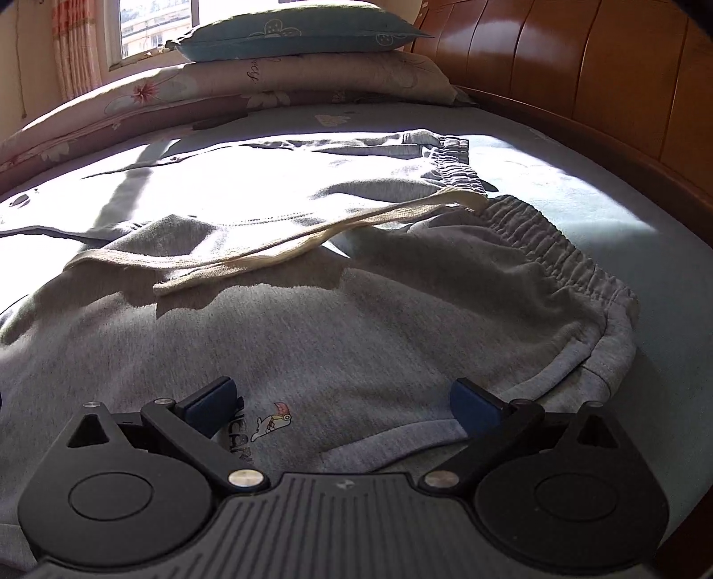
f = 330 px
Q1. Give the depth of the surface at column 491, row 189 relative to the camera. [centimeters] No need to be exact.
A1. Roughly 32 centimeters from the viewpoint.

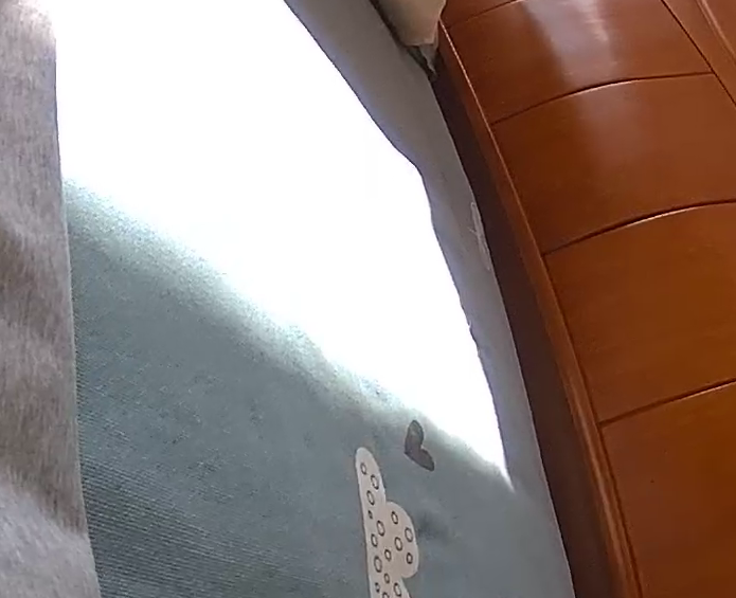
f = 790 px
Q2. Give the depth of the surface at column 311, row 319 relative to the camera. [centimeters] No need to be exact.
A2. Roughly 43 centimeters from the viewpoint.

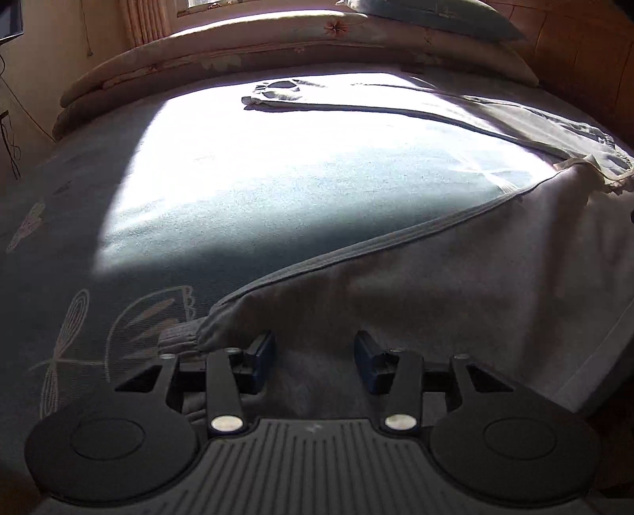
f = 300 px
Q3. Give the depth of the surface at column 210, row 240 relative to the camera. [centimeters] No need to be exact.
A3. Roughly 22 centimeters from the viewpoint.

